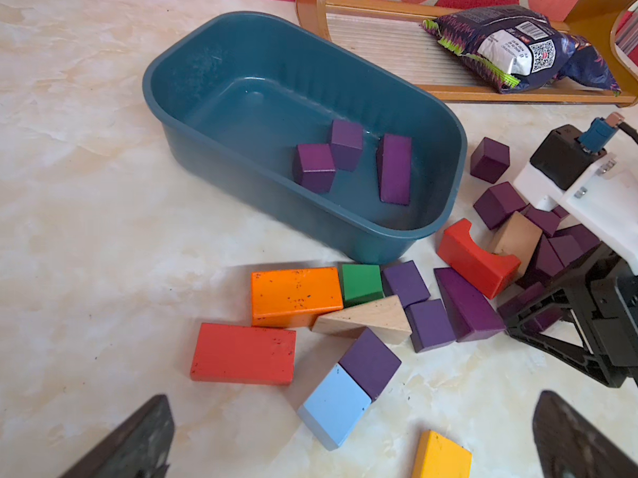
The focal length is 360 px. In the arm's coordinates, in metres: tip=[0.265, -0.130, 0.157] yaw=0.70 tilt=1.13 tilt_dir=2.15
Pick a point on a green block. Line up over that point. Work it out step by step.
Green block: at (362, 282)
Where the gripper would land: (286, 454)
Gap right in the image ~ 0.044 m
Gap up in the image ~ 0.100 m
Image right, in the arm's axes = (cos(yaw), sin(yaw)) = (cos(0.70), sin(0.70)) = (0.765, 0.644)
Image up, in the arm's axes = (-sin(yaw), cos(yaw)) = (-0.644, 0.765)
Move = gap right * image right + gap up * image up = 0.044 * (0.765, 0.644) + 0.100 * (-0.644, 0.765) = (-0.031, 0.105) m
New position = tip + move = (0.265, -0.130) + (-0.031, 0.105) = (0.234, -0.025) m
Length of the move = sqrt((-0.031)**2 + 0.105**2) = 0.109 m
Lined up to begin with (within 0.02 m)? 0.109 >= 0.02, so no
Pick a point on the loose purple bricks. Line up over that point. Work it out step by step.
Loose purple bricks: at (429, 322)
Where the gripper would land: (286, 454)
Gap right in the image ~ 0.095 m
Gap up in the image ~ 0.077 m
Image right, in the arm's axes = (cos(yaw), sin(yaw)) = (cos(0.70), sin(0.70)) = (0.765, 0.644)
Image up, in the arm's axes = (-sin(yaw), cos(yaw)) = (-0.644, 0.765)
Move = gap right * image right + gap up * image up = 0.095 * (0.765, 0.644) + 0.077 * (-0.644, 0.765) = (0.023, 0.120) m
New position = tip + move = (0.265, -0.130) + (0.023, 0.120) = (0.288, -0.010) m
Length of the move = sqrt(0.023**2 + 0.120**2) = 0.122 m
Lined up to begin with (within 0.02 m)? 0.122 >= 0.02, so no
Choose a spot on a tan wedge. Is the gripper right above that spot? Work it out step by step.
Tan wedge: at (370, 320)
Where the gripper would land: (286, 454)
Gap right in the image ~ 0.045 m
Gap up in the image ~ 0.068 m
Image right, in the arm's axes = (cos(yaw), sin(yaw)) = (cos(0.70), sin(0.70)) = (0.765, 0.644)
Image up, in the arm's axes = (-sin(yaw), cos(yaw)) = (-0.644, 0.765)
Move = gap right * image right + gap up * image up = 0.045 * (0.765, 0.644) + 0.068 * (-0.644, 0.765) = (-0.009, 0.081) m
New position = tip + move = (0.265, -0.130) + (-0.009, 0.081) = (0.256, -0.049) m
Length of the move = sqrt((-0.009)**2 + 0.081**2) = 0.081 m
Lined up (within 0.02 m)? 0.081 >= 0.02, so no
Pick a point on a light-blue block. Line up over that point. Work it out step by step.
Light-blue block: at (336, 412)
Where the gripper would land: (286, 454)
Gap right in the image ~ 0.023 m
Gap up in the image ~ 0.018 m
Image right, in the arm's axes = (cos(yaw), sin(yaw)) = (cos(0.70), sin(0.70)) = (0.765, 0.644)
Image up, in the arm's axes = (-sin(yaw), cos(yaw)) = (-0.644, 0.765)
Move = gap right * image right + gap up * image up = 0.023 * (0.765, 0.644) + 0.018 * (-0.644, 0.765) = (0.006, 0.029) m
New position = tip + move = (0.265, -0.130) + (0.006, 0.029) = (0.271, -0.101) m
Length of the move = sqrt(0.006**2 + 0.029**2) = 0.030 m
Lined up to begin with (within 0.02 m)? 0.030 >= 0.02, so no
